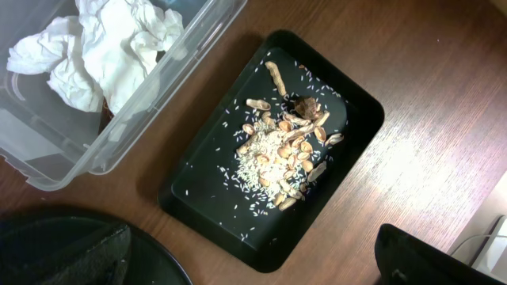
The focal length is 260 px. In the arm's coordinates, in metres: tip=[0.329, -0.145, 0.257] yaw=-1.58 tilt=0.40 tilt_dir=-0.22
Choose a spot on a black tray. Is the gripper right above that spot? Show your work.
Black tray: at (196, 198)
Going straight down, the gripper lands at: (234, 160)
Offset right in the image ≈ -0.054 m
Offset up in the image ≈ -0.053 m
Image right, in the arm's axes = (cos(yaw), sin(yaw)) = (cos(-1.58), sin(-1.58)) = (-0.009, -1.000)
Image up, in the arm's axes = (-sin(yaw), cos(yaw)) = (1.000, -0.009)
Move = offset right × image right + offset up × image up = -0.054 × (-0.009, -1.000) + (-0.053) × (1.000, -0.009) = (-0.053, 0.054) m
Goal = tip + move = (0.329, -0.145) + (-0.053, 0.054) = (0.276, -0.091) m
Distance to move = √((-0.053)² + 0.054²) = 0.076 m
Lined up (within 0.02 m)? 0.076 ≥ 0.02, so no
